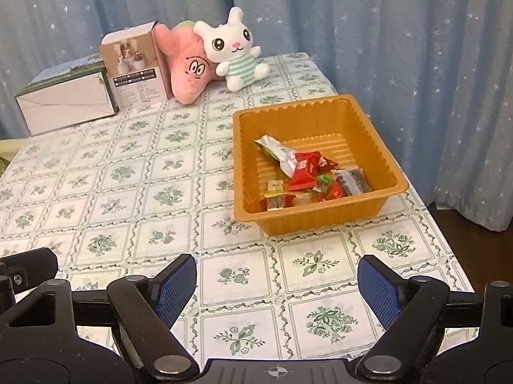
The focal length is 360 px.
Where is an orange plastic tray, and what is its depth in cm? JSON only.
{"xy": [332, 126], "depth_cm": 63.4}
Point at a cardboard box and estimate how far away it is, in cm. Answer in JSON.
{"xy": [138, 70], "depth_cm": 78.7}
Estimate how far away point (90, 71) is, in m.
0.757
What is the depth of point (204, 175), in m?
0.591
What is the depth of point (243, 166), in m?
0.505
